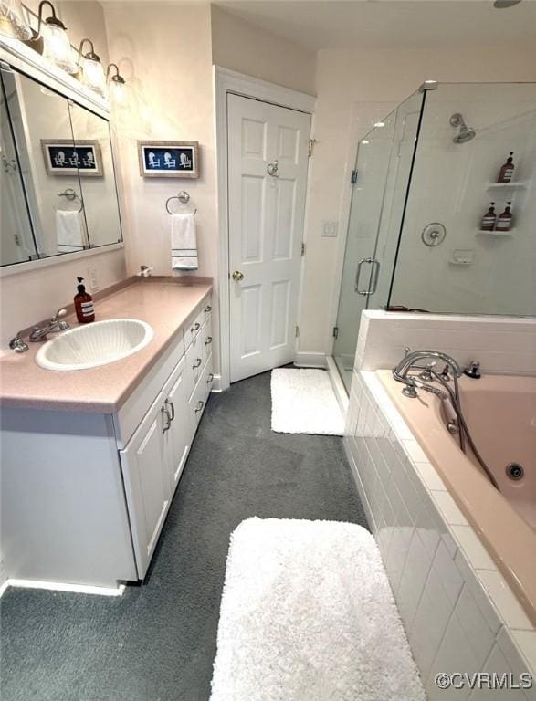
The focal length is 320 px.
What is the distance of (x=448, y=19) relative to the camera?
1.84 m

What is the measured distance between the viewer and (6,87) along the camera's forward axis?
1.11 metres

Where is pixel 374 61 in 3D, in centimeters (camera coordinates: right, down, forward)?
(74, -201, 222)

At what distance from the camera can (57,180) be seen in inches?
55.9

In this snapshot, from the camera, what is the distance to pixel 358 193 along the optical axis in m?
2.49

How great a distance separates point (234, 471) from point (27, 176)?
1.63 metres

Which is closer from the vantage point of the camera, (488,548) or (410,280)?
(488,548)

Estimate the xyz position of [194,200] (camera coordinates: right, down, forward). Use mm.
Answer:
(-481, -989, 2100)

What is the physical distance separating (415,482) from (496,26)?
266 cm

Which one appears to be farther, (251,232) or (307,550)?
(251,232)

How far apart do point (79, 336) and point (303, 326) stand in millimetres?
1941

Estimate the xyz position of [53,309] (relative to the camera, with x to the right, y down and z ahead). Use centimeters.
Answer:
(-97, -18, 144)

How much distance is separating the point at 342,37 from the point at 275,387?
2432 millimetres

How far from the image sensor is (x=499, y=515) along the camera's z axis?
0.87 m

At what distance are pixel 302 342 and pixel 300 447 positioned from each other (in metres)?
1.22

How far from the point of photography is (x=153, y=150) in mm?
1973

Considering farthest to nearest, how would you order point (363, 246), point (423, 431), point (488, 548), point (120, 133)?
point (363, 246) → point (120, 133) → point (423, 431) → point (488, 548)

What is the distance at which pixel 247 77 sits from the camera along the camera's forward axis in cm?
195

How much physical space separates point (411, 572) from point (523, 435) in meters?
0.93

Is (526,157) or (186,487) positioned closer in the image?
(186,487)

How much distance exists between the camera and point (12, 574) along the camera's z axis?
3.92 feet

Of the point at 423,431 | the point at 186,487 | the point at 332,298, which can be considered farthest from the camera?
the point at 332,298

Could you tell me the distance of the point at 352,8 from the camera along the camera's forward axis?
1.75m
